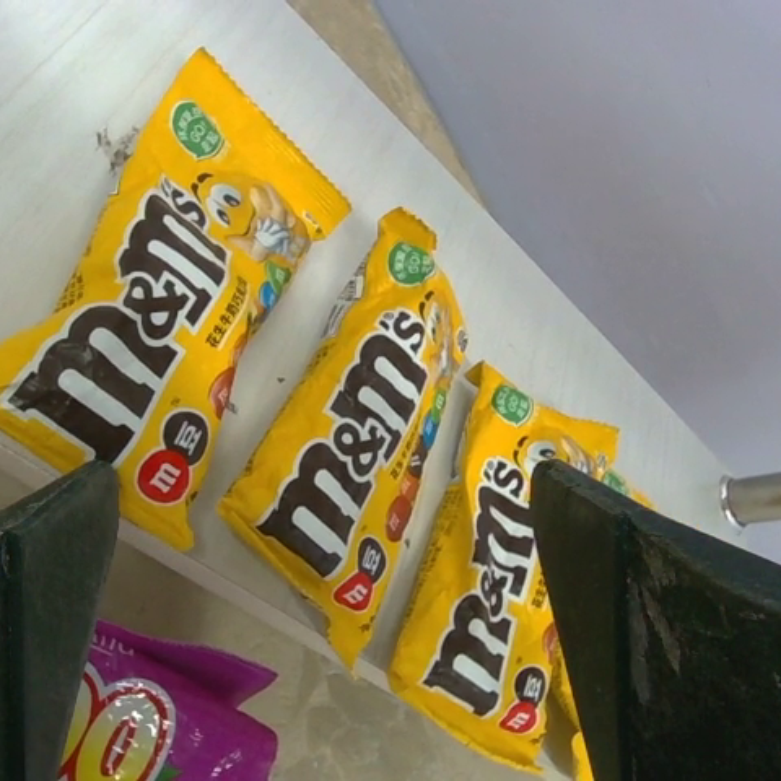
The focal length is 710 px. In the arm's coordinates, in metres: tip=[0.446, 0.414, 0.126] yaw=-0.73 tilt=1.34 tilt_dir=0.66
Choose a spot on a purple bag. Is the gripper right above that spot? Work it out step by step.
Purple bag: at (163, 728)
Where the gripper would land: (253, 500)
Offset right in the picture ≈ -0.002 m
Offset up in the picture ≈ -0.052 m
Picture right, in the arm's axes = (cos(yaw), sin(yaw)) = (cos(-0.73), sin(-0.73)) = (0.745, -0.667)
Picture up, in the arm's axes = (-sin(yaw), cos(yaw)) = (0.667, 0.745)
Move = offset right × picture right + offset up × picture up = -0.002 × (0.745, -0.667) + (-0.052) × (0.667, 0.745) = (-0.036, -0.037) m
Goal = tip + move = (0.446, 0.414) + (-0.036, -0.037) = (0.410, 0.377) m
Length of the move = √((-0.036)² + (-0.037)²) = 0.052 m
Lined up (within 0.02 m)? 0.052 ≥ 0.02, so no
